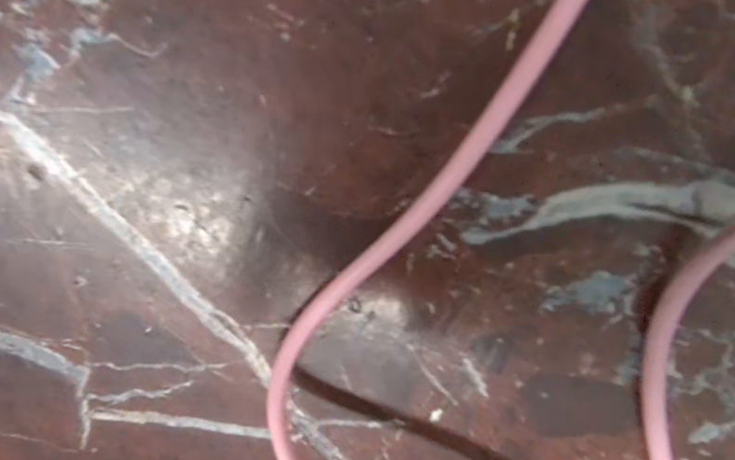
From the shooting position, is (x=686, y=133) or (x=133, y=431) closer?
(x=686, y=133)

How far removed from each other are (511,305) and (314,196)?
0.045 metres

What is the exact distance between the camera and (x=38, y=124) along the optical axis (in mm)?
121

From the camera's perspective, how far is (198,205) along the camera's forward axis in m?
0.127

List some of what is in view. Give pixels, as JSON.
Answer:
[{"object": "pink cable", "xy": [276, 395]}]

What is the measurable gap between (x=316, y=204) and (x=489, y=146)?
3.4 centimetres

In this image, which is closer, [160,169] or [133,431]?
[160,169]

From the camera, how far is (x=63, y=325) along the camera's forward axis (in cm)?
13.6

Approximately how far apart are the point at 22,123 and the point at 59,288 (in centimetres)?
3.5

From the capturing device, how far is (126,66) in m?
0.118

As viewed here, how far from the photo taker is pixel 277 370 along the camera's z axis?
13.6 centimetres

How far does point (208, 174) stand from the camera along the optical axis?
0.409 ft

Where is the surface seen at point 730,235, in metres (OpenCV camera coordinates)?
(0.065, 0.001, 0.129)

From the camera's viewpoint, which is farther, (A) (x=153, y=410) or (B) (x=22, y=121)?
(A) (x=153, y=410)

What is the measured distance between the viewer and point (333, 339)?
0.449ft

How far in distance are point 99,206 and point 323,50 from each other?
0.183ft

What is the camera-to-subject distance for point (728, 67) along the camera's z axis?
11.9 centimetres

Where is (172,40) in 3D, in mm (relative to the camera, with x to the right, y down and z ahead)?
(-38, -33, 116)
